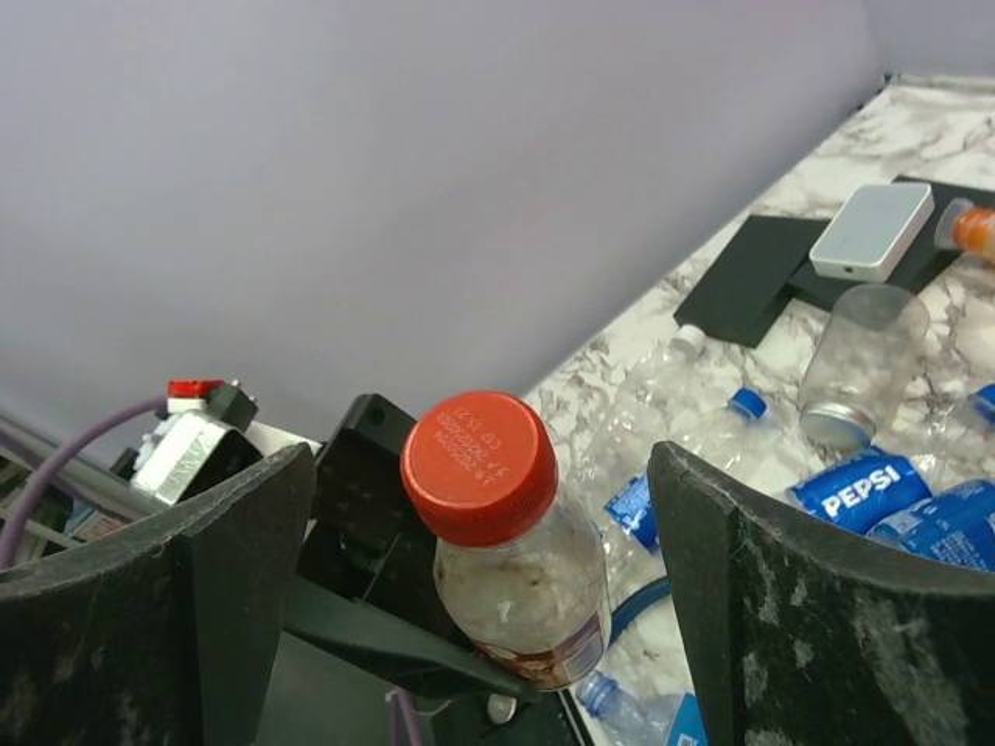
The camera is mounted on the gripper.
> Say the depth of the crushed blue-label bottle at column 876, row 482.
Approx. 0.423m.
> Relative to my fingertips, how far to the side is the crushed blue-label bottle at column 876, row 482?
Right 0.269m.
